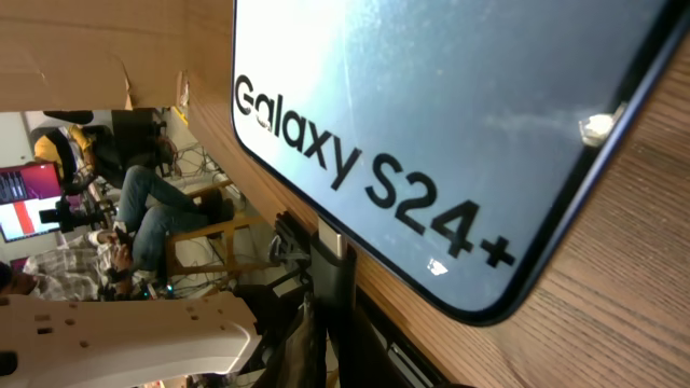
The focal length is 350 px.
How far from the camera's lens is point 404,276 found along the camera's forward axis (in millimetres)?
54

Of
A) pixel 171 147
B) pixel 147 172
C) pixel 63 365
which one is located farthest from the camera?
pixel 171 147

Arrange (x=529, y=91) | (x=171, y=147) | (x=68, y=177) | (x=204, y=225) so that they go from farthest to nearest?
(x=171, y=147) → (x=68, y=177) → (x=204, y=225) → (x=529, y=91)

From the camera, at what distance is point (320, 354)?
66mm

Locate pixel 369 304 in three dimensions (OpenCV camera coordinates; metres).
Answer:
(0.036, 0.145, 0.453)

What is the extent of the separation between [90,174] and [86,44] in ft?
9.001

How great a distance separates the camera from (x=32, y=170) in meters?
2.496

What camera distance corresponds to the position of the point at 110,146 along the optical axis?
11.456 feet

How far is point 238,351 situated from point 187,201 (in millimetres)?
1957

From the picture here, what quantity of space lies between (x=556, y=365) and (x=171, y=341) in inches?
12.15

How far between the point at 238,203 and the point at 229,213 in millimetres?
96

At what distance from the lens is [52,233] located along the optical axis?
2628 mm

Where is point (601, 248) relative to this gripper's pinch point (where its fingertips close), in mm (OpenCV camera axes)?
(186, 6, 154)

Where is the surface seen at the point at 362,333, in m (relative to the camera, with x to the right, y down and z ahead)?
(0.004, 0.030, 0.073)

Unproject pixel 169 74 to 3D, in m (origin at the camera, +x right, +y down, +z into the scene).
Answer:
(-0.361, -0.246, 0.731)

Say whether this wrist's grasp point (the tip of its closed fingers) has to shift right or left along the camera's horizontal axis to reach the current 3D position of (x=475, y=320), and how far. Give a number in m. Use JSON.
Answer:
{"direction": "right", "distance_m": 0.019}

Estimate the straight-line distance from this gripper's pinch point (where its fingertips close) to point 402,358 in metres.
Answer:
0.365

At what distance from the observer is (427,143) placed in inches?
1.83

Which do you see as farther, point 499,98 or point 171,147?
point 171,147

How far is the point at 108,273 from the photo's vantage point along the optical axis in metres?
1.721

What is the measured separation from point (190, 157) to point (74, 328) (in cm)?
335.7

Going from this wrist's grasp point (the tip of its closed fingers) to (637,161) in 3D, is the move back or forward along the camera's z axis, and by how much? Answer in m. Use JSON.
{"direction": "forward", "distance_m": 0.129}

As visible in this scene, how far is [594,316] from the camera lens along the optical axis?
26.1 centimetres

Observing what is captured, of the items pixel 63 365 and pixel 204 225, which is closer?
pixel 63 365

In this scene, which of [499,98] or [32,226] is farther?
[32,226]

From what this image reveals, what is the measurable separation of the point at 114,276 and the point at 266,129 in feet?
6.470

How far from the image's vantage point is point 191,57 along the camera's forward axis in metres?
0.713
